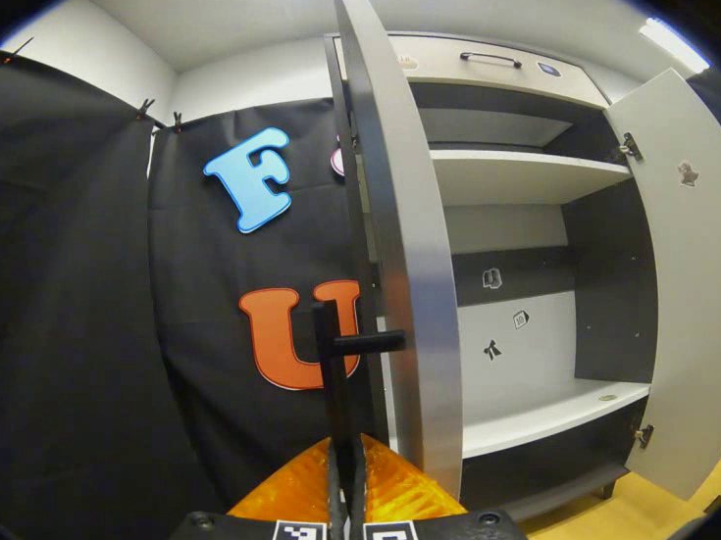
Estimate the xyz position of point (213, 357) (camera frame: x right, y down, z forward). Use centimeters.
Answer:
(-39.1, 25.4, 73.4)

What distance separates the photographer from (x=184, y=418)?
0.661 m

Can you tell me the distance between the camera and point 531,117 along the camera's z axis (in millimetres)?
477

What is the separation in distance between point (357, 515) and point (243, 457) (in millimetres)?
892

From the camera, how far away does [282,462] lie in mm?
719

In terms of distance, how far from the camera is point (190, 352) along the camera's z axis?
2.359ft

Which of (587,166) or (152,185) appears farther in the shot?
(152,185)

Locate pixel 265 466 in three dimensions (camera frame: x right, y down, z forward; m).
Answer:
(-0.277, 0.637, 0.711)

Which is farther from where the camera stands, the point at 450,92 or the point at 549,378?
the point at 549,378

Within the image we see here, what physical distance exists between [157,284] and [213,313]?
181 millimetres

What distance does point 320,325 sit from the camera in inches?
4.65

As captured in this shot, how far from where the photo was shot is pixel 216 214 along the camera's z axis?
808mm

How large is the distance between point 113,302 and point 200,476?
0.579 m

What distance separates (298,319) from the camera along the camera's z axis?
781 mm

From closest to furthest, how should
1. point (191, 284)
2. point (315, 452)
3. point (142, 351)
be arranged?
1. point (315, 452)
2. point (142, 351)
3. point (191, 284)

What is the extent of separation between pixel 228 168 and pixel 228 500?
1.168 metres

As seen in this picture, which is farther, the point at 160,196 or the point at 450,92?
the point at 160,196

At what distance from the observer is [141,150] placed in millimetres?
674

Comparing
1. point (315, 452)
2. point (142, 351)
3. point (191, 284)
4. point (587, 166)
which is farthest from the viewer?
point (191, 284)

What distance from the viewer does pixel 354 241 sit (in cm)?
32.9

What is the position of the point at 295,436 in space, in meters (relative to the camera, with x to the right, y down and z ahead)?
(-0.178, 0.514, 0.733)

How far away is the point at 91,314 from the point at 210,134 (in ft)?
2.277

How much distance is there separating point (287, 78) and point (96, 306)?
4.675 feet
